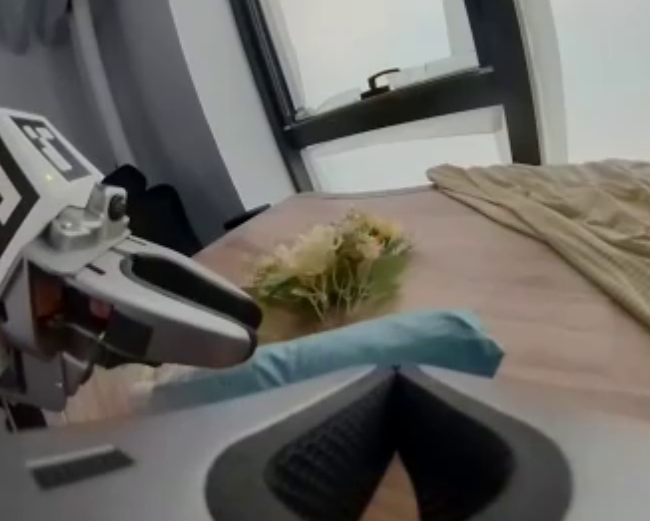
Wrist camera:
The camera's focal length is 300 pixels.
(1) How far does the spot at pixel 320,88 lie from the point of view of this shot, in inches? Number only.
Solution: 40.9
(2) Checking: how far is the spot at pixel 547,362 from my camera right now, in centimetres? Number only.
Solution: 17.5
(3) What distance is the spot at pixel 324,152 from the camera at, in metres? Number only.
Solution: 1.176
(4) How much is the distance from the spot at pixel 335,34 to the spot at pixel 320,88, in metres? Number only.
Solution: 0.218
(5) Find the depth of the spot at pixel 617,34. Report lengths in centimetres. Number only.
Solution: 35.9
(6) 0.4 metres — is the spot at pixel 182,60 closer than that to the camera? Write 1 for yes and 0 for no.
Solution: 0
